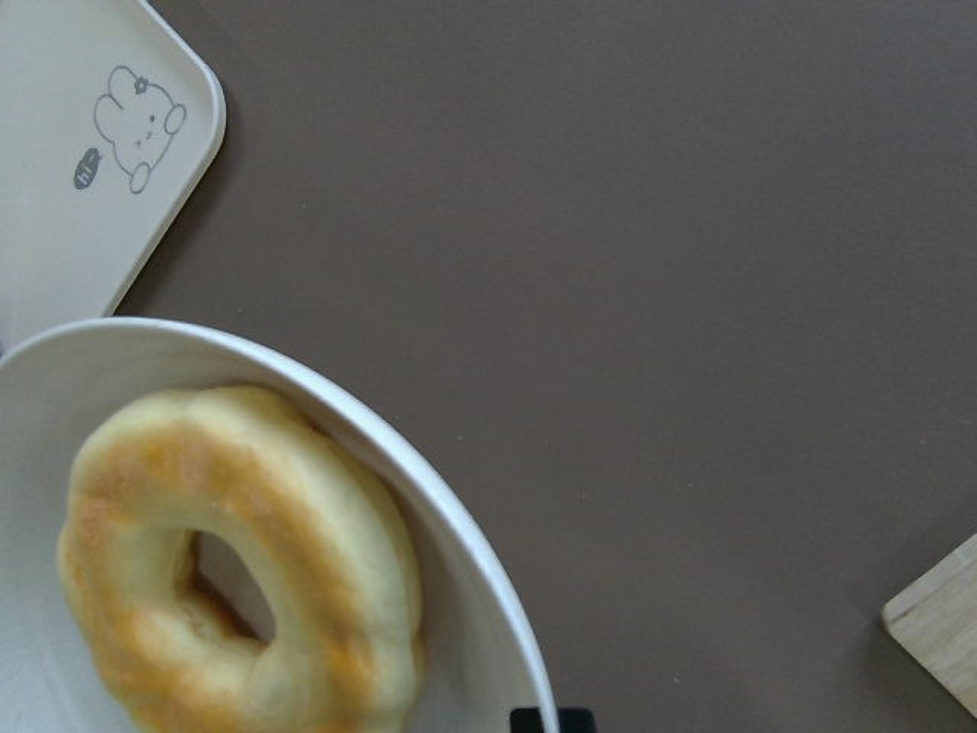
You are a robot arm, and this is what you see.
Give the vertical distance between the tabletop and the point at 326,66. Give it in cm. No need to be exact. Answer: 0
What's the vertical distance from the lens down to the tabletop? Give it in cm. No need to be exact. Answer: 30
